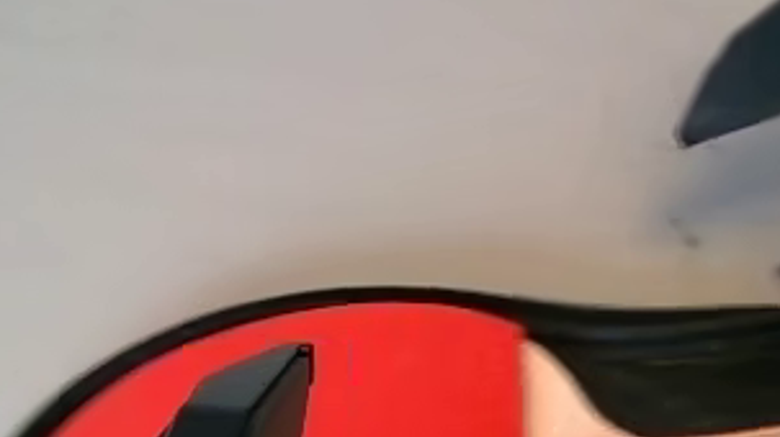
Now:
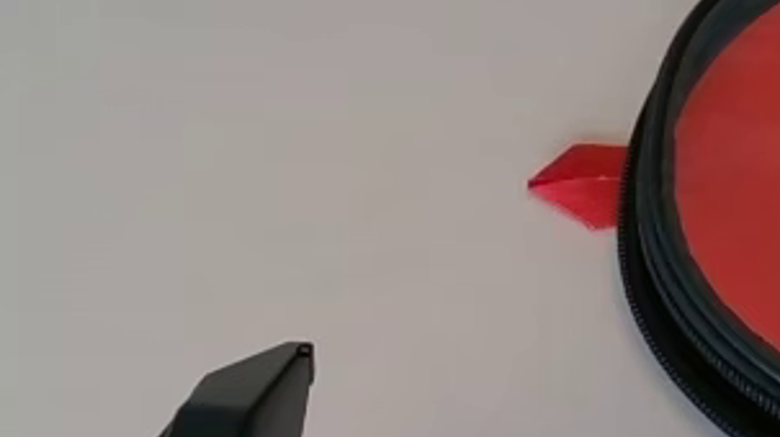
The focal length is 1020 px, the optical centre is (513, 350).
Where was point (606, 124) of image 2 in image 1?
out of view
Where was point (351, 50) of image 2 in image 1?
out of view
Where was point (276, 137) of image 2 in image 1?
out of view
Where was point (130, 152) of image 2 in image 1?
out of view
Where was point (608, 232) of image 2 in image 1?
out of view
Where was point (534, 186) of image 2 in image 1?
out of view
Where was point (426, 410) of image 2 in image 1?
out of view
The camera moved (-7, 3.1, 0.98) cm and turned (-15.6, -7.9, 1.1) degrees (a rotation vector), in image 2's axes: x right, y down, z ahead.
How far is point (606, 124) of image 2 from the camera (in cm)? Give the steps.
Same point in image 1: out of view, so can't triangulate
Depth by eye ~ 28.3 cm
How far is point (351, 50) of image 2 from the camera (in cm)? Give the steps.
Same point in image 1: out of view, so can't triangulate
Depth by eye ~ 31.3 cm
